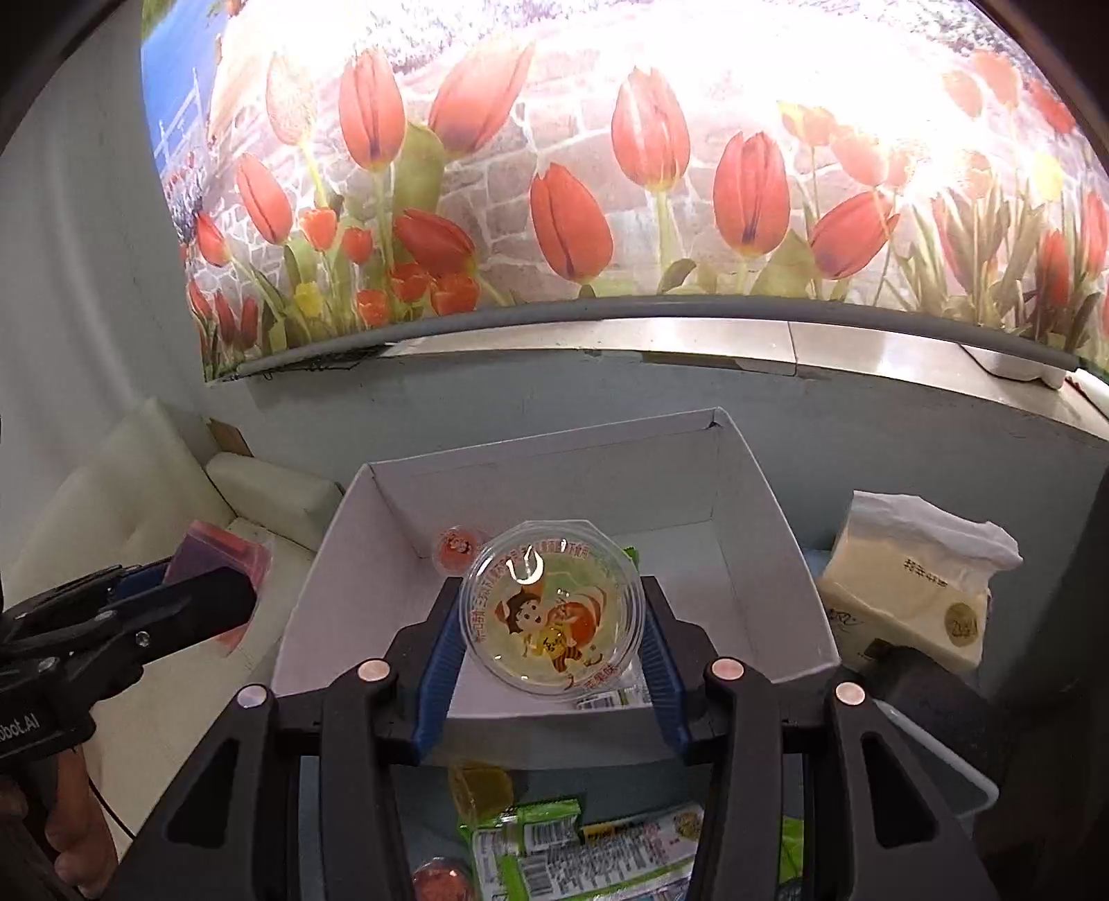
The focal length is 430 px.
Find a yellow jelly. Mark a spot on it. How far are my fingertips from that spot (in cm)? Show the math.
Where the fingertips would meet: at (550, 596), depth ≈ 12.9 cm
Yellow jelly: at (555, 614), depth ≈ 10.0 cm
Ahead = object depth − fingertip depth = 10.0 − 12.9 = -2.9 cm
Right of the fingertips ≈ 0.1 cm
Down from the fingertips ≈ -0.4 cm
Distance = √(ahead² + right² + down²) = √((-2.9)² + 0.1² + (-0.4)²) = 2.9 cm
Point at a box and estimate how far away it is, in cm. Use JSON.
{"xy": [749, 500], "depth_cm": 25.7}
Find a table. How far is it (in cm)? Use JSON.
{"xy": [624, 791], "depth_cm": 21.2}
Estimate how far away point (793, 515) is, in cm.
39.7
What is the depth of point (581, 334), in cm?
41.9
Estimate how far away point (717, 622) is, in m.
0.289
